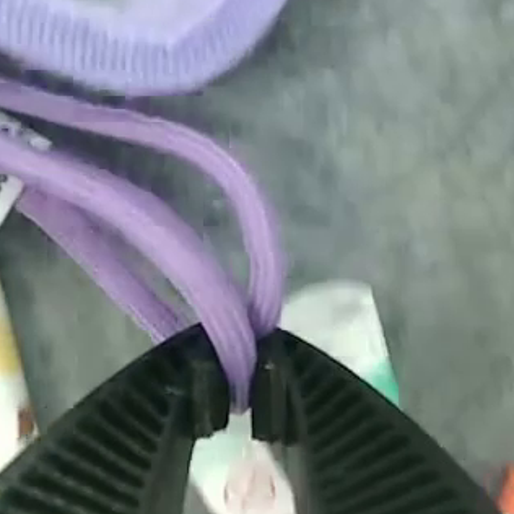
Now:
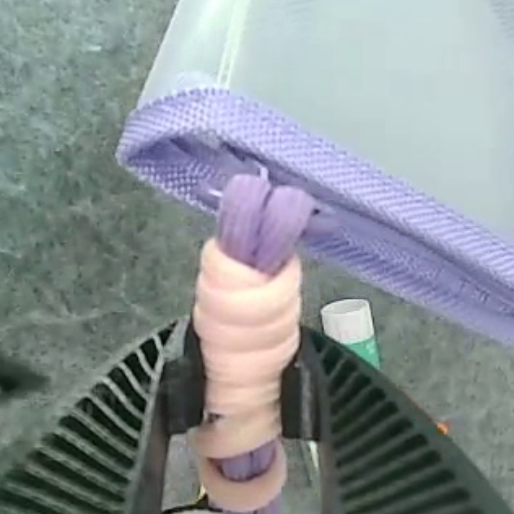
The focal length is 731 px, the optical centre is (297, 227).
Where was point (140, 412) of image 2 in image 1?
on the gripper
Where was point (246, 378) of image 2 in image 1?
moved
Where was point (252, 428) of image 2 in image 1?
moved
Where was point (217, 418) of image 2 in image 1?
moved
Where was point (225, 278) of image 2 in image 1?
moved
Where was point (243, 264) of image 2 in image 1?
moved
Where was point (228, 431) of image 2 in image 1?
moved
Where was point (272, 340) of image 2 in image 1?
moved
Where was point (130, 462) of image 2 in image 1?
on the gripper
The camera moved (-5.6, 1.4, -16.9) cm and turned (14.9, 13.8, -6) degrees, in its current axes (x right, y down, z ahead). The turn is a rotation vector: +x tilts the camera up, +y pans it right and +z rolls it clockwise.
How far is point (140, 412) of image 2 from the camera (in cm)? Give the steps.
In image 1: it moves with the camera, so can't triangulate
Depth ≈ 10.5 cm
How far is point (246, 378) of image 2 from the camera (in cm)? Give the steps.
In image 1: it moved, so can't triangulate
Depth ≈ 11.7 cm
